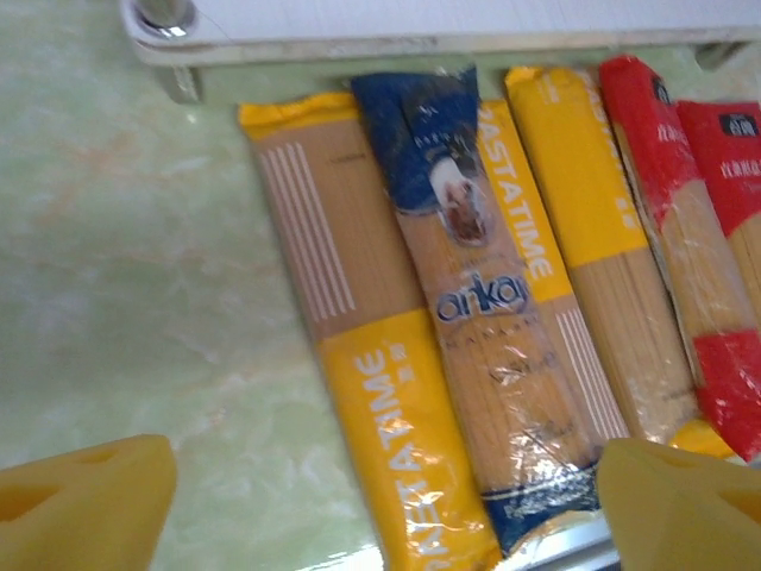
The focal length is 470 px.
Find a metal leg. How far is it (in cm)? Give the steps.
Pixel: (181, 82)
Endpoints: (162, 85), (201, 85)
Apparent span = 201 - 162 = 39 px
True span ≈ 2.5 cm
Depth = focal length * true span / apparent span = 470 * 2.5 / 39 = 30.1 cm
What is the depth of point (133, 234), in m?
0.273
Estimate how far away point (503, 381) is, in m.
0.253
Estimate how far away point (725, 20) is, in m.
0.349
